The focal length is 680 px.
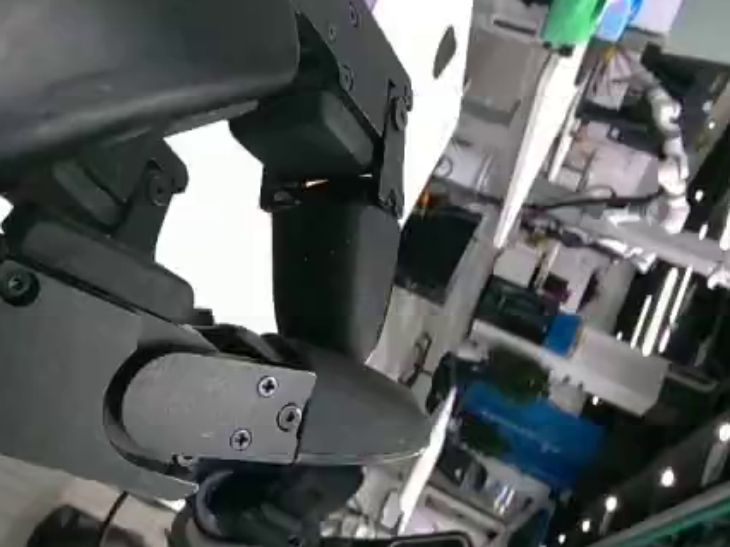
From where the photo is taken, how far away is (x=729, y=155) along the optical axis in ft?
16.135

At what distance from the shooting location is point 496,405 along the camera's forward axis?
16.444 ft

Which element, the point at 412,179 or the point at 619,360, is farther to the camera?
the point at 619,360

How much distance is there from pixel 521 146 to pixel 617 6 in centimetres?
34.1

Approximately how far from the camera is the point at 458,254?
2524 millimetres

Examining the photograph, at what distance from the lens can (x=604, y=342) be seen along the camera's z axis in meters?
4.785

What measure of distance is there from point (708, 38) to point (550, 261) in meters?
3.727

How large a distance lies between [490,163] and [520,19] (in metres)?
1.408

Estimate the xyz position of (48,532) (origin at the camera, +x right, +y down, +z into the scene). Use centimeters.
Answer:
(-73.2, 60.3, 151.0)

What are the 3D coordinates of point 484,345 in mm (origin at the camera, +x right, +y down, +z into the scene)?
(854, 523, 5005)

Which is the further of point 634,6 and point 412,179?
point 634,6

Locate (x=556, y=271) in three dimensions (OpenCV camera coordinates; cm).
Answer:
(137.8, -1.4, 503.8)

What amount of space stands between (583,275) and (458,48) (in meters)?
4.483

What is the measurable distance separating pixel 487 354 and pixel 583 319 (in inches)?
27.80

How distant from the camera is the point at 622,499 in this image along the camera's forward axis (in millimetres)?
4606

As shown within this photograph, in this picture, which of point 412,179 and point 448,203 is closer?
point 412,179

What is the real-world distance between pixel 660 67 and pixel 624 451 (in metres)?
3.206

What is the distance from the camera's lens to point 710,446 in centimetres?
405.7

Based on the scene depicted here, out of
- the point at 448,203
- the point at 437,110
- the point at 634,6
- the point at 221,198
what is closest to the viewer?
the point at 221,198

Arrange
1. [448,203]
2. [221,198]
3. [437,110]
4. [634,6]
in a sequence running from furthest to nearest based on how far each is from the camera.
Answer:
1. [448,203]
2. [634,6]
3. [437,110]
4. [221,198]

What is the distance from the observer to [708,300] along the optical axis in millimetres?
4762

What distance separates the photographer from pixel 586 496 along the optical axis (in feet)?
16.212

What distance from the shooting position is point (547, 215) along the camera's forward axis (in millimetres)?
2391
